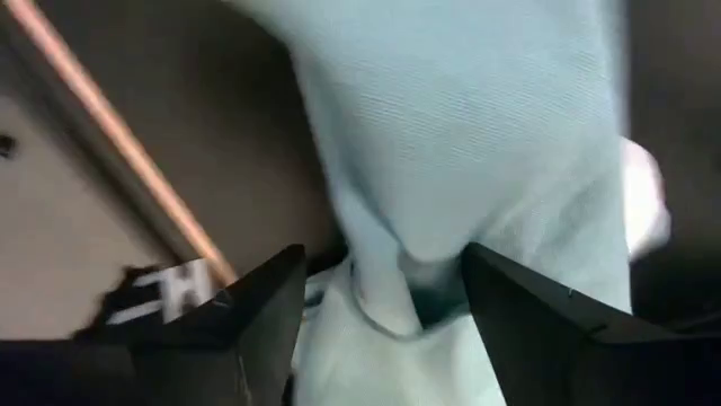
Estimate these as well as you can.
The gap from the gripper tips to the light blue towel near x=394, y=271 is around 2 mm.
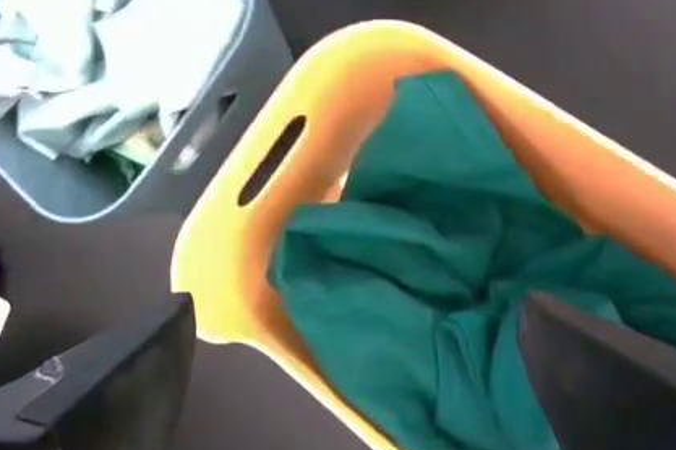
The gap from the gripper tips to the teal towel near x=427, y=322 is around 194 mm.
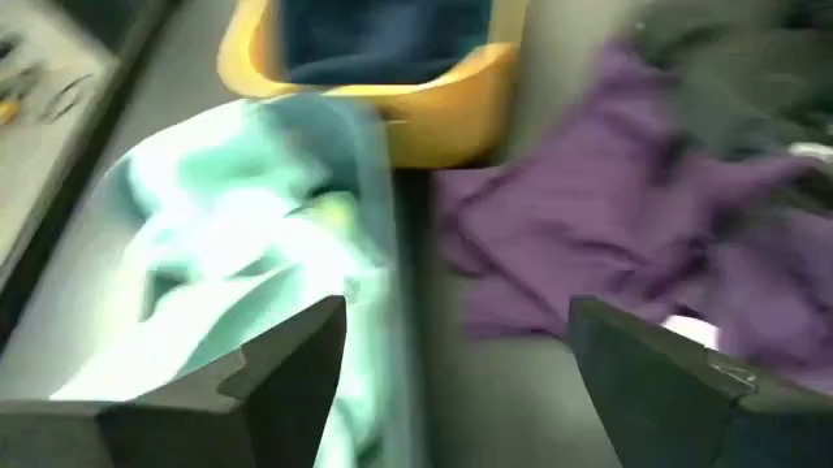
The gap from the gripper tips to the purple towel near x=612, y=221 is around 214 mm.
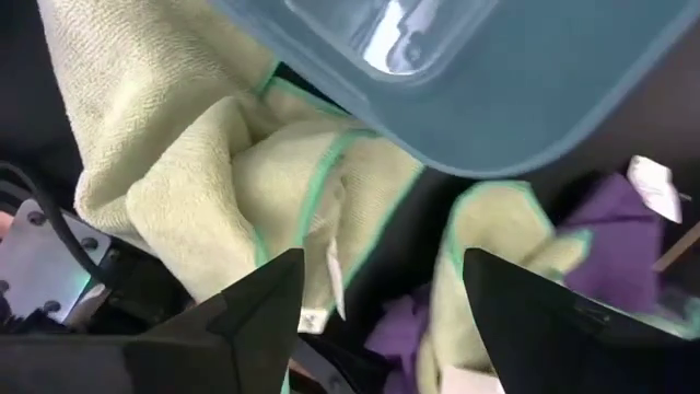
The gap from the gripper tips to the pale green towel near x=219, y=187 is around 97 mm.
